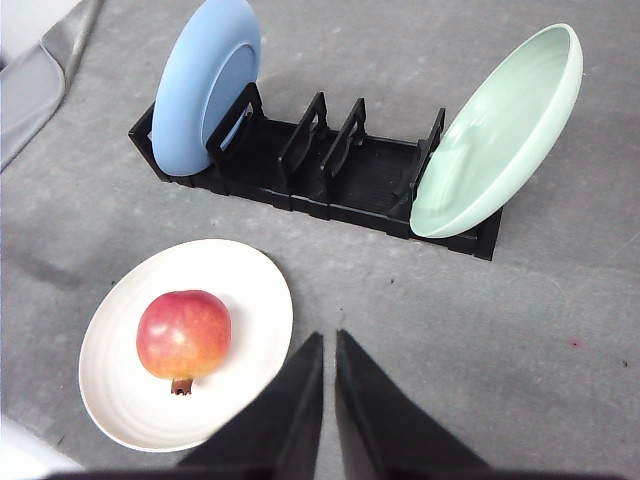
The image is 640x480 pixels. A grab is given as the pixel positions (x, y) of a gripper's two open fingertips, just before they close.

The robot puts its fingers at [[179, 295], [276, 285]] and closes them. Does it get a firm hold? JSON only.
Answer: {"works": false, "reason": "finger_hits_object"}

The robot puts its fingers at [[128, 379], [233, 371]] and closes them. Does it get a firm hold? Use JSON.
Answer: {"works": false, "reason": "slips"}

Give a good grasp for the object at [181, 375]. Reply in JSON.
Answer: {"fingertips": [[134, 344], [233, 330]]}

